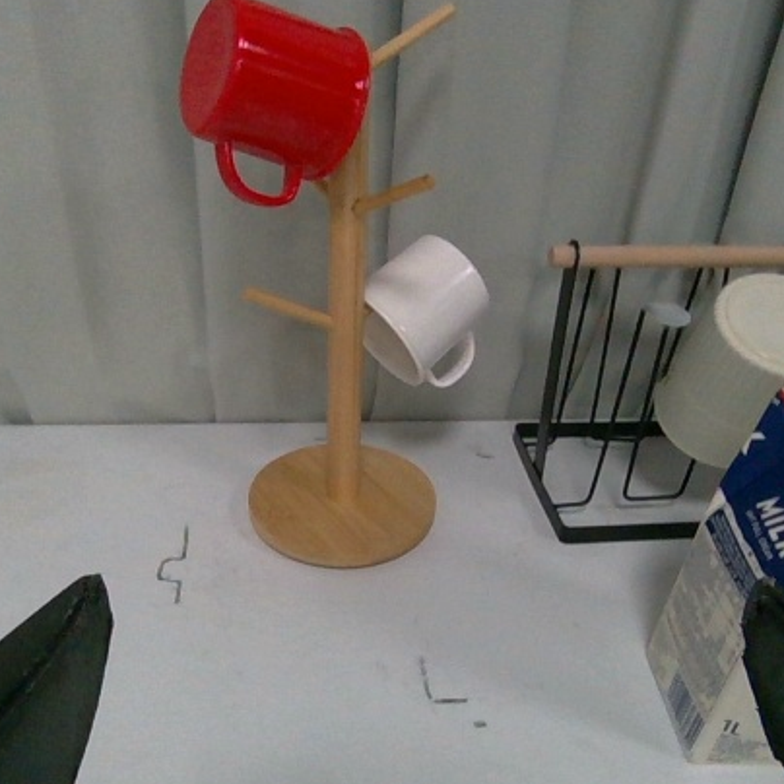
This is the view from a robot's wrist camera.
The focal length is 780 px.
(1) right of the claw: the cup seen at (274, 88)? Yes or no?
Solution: no
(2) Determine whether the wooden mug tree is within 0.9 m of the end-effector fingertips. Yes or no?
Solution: yes
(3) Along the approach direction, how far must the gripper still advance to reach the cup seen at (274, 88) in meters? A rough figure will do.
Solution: Still 0.29 m.
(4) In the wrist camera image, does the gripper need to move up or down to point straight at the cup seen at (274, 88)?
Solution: Up, as the camera sees it.
